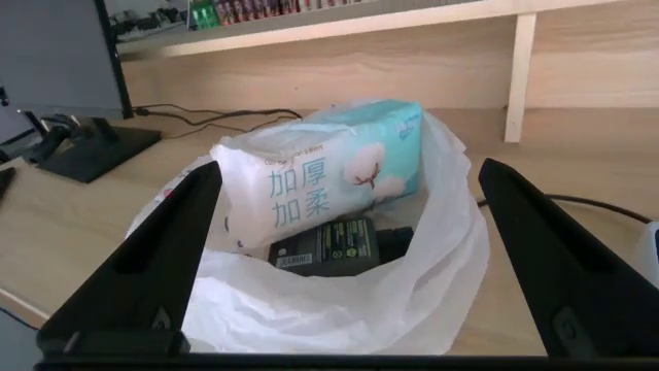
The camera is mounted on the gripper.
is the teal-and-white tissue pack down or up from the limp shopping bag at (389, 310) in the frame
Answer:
Up.
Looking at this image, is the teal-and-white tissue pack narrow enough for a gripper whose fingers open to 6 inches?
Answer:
Yep.
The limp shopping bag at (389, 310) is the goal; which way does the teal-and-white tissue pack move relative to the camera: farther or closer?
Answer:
Closer.
